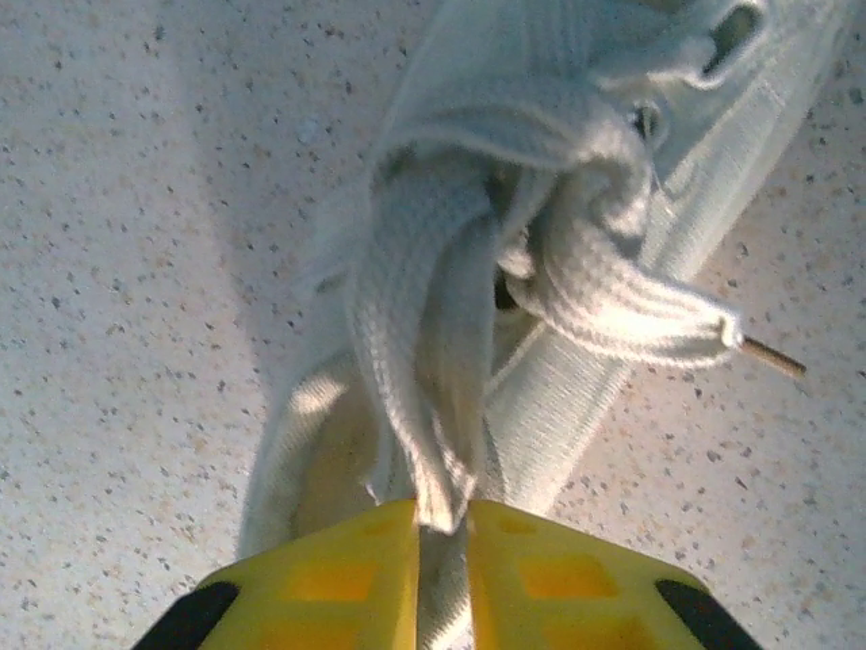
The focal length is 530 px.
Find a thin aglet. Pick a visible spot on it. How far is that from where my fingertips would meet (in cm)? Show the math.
Where the fingertips would meet: pixel (442, 527), depth ≈ 9.3 cm
Thin aglet: pixel (753, 348), depth ≈ 16.2 cm
Forward = object depth − fingertip depth = 16.2 − 9.3 = 6.9 cm
Right of the fingertips ≈ 9.7 cm
Down from the fingertips ≈ -2.9 cm
Total distance = √(forward² + right² + down²) = √(6.9² + 9.7² + (-2.9)²) = 12.3 cm
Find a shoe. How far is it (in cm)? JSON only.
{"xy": [573, 148], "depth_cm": 7.5}
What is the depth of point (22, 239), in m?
0.199
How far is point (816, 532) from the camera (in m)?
0.165
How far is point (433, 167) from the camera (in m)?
0.083
